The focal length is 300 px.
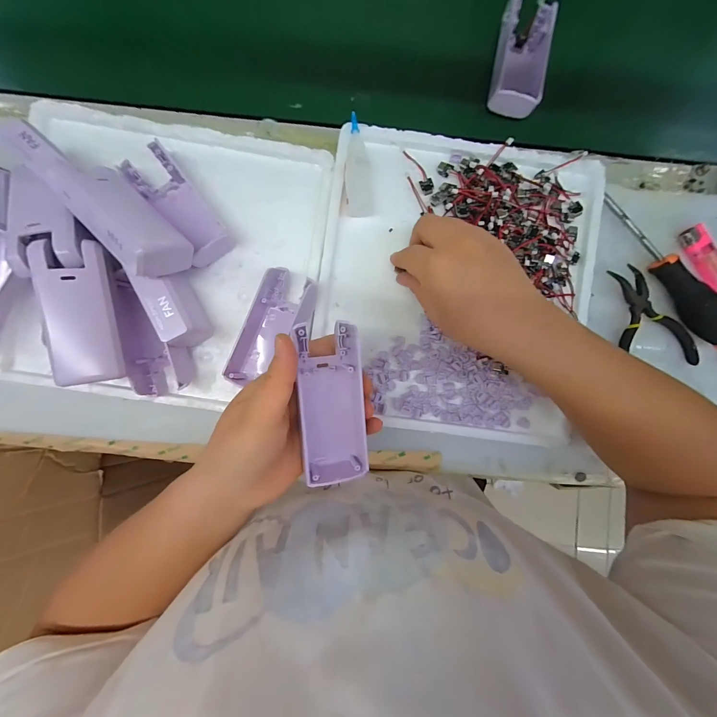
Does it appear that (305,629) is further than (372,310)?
No

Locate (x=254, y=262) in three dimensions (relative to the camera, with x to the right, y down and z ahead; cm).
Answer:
(-9.8, -9.1, 28.5)

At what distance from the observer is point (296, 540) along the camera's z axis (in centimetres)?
19.7

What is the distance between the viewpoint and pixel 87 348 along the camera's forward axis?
8.87 inches

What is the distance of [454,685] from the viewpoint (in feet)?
0.47

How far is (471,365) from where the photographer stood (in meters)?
0.28

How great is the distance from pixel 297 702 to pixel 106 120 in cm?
44.6

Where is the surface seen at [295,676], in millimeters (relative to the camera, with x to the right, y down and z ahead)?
(-30, 155, 147)

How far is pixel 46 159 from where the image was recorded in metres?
0.24

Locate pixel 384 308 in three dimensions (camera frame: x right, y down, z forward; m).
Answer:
(0.025, -0.048, 0.290)

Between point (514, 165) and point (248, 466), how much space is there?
342 millimetres

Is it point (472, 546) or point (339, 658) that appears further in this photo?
point (472, 546)

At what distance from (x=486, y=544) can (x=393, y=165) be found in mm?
318

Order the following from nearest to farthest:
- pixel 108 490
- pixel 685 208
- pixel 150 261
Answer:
pixel 150 261 < pixel 685 208 < pixel 108 490

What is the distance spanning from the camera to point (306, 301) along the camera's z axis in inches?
10.08

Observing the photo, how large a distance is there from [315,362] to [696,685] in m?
0.26

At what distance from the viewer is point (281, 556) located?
187 millimetres

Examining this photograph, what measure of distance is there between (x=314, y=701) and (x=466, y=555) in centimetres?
10.5

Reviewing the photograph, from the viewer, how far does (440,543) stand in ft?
0.61

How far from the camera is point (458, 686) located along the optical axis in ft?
0.47

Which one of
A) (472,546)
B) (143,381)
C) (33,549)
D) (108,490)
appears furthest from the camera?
(108,490)

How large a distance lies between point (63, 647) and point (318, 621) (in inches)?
7.37

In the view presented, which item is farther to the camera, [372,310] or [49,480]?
[49,480]
